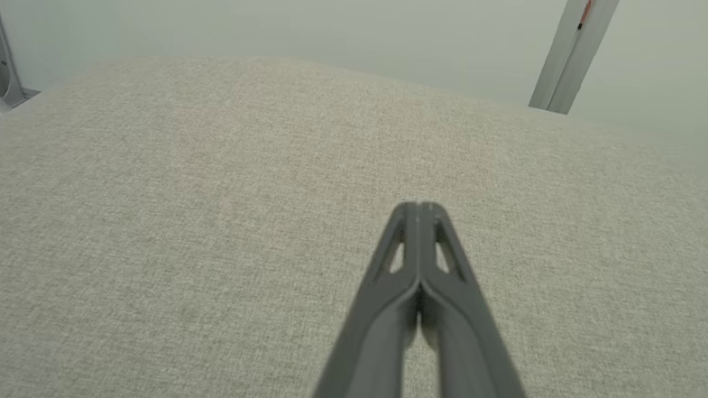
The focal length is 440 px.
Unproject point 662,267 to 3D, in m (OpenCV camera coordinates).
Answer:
(0.194, 0.043, 0.256)

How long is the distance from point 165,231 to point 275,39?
1.977 feet

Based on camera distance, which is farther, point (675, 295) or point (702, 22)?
point (702, 22)

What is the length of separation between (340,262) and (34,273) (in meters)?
0.142

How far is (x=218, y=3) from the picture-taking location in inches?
29.59

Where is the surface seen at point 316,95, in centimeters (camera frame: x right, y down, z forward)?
(-3.2, -9.1, 39.3)

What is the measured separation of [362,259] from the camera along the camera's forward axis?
0.239 m

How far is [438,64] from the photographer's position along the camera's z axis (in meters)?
0.744

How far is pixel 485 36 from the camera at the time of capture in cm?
70.2

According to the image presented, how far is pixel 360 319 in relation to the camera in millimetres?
72

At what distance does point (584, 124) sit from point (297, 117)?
29.3cm

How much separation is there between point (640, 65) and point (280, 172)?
68.3cm

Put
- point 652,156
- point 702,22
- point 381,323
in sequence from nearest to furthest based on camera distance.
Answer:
point 381,323 < point 652,156 < point 702,22

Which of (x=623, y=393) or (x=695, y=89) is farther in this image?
(x=695, y=89)

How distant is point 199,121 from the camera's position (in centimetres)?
33.5

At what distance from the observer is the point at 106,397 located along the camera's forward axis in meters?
0.179

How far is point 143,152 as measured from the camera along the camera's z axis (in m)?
0.298

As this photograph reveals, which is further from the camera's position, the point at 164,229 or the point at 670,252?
the point at 670,252

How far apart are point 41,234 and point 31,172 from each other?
0.062 metres

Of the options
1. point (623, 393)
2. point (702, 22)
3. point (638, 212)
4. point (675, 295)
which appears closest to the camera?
point (623, 393)

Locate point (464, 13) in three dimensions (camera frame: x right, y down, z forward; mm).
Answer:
(176, -299, 688)

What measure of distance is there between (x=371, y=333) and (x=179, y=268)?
0.181m

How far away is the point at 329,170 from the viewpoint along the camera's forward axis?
11.74 inches
